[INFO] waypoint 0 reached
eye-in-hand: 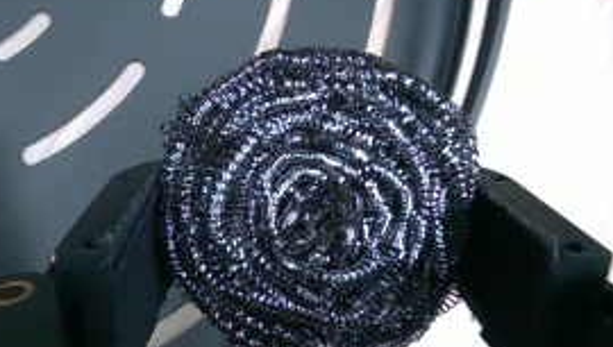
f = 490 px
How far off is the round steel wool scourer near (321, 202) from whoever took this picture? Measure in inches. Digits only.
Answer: 2.8
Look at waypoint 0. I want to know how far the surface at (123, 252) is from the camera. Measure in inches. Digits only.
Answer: 2.6
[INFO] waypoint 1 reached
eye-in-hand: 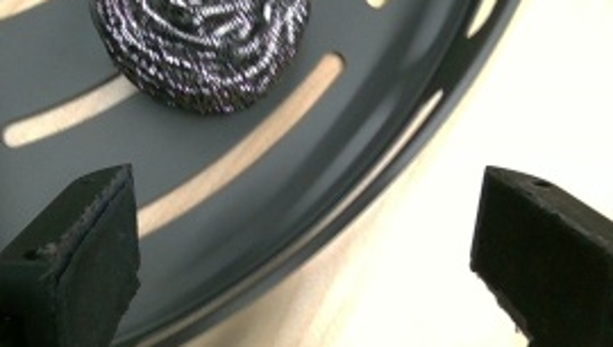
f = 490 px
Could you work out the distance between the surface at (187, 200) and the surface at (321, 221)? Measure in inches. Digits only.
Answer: 1.7
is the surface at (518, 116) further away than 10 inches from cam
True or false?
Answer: false
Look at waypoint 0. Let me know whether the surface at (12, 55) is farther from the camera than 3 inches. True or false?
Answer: true
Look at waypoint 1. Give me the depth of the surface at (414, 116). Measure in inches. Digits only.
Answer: 6.4
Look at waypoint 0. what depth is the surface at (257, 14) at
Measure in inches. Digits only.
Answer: 7.6
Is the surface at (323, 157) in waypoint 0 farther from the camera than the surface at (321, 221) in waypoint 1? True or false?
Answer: false
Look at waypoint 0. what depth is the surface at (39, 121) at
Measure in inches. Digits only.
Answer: 7.0
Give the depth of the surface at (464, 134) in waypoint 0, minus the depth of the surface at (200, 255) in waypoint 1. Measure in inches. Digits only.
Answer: -2.8
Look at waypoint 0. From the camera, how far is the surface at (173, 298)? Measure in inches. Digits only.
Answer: 7.0
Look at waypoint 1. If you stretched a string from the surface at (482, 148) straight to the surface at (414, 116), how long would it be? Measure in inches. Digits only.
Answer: 1.1
